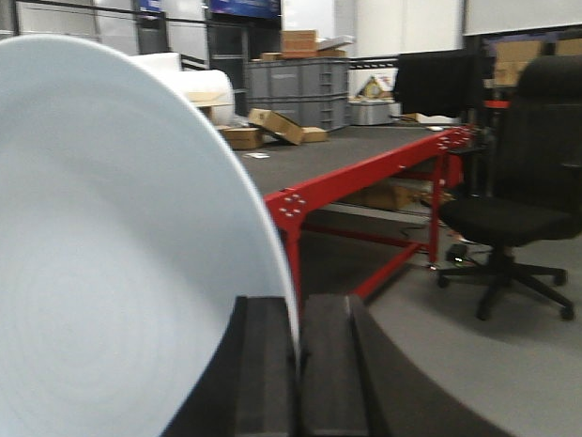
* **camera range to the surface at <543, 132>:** 86.4 in
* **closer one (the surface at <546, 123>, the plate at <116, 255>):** The plate at <116, 255>
